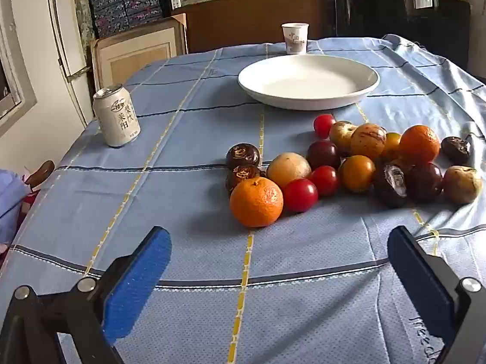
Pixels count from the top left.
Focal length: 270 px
Operator: If the paper cup were nudged slightly to the right from the camera's view, would the paper cup and the dark purple fruit located at (425, 180) end up further apart or closer together?
A: closer together
B: further apart
Robot: A: closer together
Operator: If fog creeps into the image from the bottom edge, which of the mandarin located at (255, 199) or the paper cup is swallowed first?
A: the paper cup
B: the mandarin
Robot: B: the mandarin
Operator: Suppose two copies of the dark purple fruit located at (425, 180) slid sideways at the same speed in opposite directions. Which way, right or left, is the one that exits the photo first going?
A: left
B: right
Robot: B: right
Operator: If someone said the mandarin located at (255, 199) is farther from the camera than the paper cup, would they be right or wrong?
A: right
B: wrong
Robot: B: wrong
Operator: If pixels are streamed from the bottom row upward, does the mandarin located at (255, 199) arrive before the paper cup?
A: yes
B: no
Robot: A: yes
Operator: Which of the paper cup or the mandarin located at (255, 199) could a straight wire from the camera reach using the shorter length?
A: the paper cup
B: the mandarin
Robot: B: the mandarin
